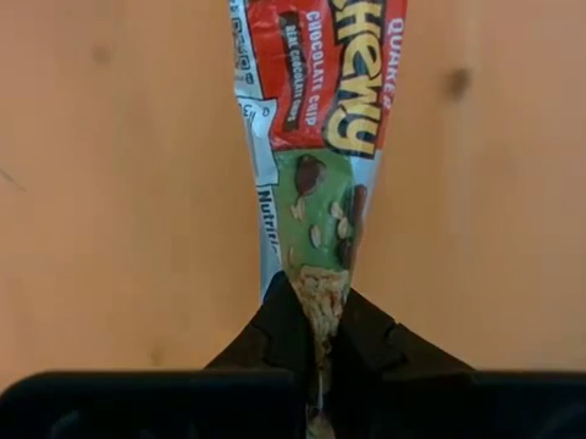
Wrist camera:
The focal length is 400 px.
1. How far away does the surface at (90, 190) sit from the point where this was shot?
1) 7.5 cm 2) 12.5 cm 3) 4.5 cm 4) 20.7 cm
2
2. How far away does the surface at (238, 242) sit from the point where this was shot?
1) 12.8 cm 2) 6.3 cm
1
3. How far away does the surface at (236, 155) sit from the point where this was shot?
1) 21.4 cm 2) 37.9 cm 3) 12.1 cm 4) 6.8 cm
3
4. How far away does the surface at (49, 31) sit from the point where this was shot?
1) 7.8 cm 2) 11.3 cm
2
